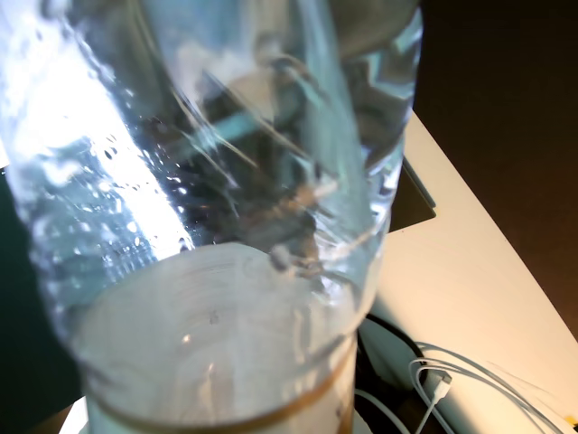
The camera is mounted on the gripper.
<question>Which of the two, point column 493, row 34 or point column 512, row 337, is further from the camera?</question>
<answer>point column 512, row 337</answer>
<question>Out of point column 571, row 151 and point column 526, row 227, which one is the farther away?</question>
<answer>point column 526, row 227</answer>
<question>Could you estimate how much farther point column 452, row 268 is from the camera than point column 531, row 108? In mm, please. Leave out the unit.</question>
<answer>80</answer>
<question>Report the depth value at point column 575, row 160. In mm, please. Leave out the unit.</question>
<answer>141</answer>
